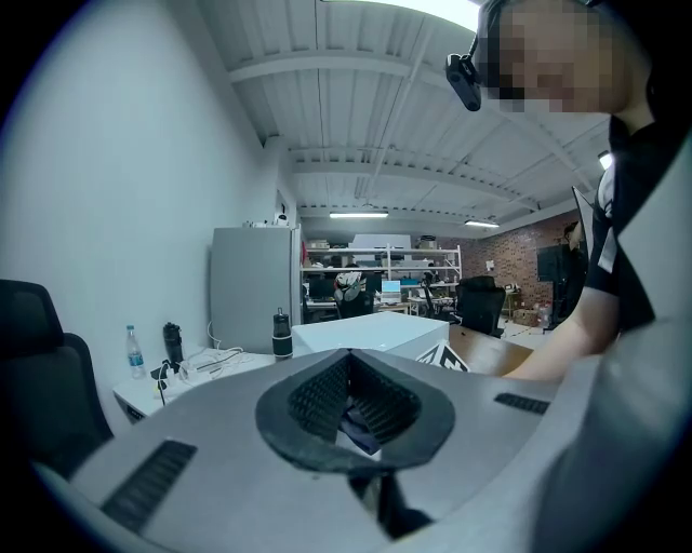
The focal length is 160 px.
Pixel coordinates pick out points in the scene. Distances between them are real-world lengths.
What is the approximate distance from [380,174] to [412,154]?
0.55 m

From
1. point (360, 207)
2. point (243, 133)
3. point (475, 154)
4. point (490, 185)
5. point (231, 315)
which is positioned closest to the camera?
point (231, 315)

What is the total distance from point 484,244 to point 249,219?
5.93 meters

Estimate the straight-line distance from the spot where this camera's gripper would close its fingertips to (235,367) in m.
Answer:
0.84

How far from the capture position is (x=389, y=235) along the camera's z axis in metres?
4.18

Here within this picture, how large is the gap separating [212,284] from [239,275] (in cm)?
18.6

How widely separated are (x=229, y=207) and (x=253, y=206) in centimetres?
41.8

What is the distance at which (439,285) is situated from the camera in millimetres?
3707

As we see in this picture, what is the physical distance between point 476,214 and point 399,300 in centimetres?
343.1

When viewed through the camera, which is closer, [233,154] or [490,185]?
[233,154]

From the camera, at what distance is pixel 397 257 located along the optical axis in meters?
4.19

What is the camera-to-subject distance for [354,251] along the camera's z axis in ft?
11.92

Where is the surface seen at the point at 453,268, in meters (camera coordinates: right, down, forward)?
(2.680, -0.065, 3.673)

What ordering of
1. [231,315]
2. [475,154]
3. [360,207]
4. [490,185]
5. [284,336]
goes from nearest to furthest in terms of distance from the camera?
[284,336] → [231,315] → [475,154] → [490,185] → [360,207]

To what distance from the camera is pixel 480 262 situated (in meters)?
4.32

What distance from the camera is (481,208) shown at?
129.96 inches

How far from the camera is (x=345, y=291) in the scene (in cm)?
173.2

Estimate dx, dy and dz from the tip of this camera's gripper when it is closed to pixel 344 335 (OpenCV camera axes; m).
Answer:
(-0.014, 0.129, 0.333)

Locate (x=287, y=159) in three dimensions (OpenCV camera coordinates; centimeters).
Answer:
(-77.0, -145.4, 181.6)

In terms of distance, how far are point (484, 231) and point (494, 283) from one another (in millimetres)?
3999

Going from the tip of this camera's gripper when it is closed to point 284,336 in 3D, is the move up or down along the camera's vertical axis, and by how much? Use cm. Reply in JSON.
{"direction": "down", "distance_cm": 24.6}

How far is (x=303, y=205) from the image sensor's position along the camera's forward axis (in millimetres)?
3630

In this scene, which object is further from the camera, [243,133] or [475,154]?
[475,154]

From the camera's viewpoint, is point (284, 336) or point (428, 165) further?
point (428, 165)

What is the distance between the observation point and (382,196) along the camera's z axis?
10.559 ft

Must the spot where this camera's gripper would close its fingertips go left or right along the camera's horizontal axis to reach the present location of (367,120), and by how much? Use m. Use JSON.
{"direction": "right", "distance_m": 0.224}

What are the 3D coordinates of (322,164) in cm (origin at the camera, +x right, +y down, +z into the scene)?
(-34.8, -156.8, 214.9)
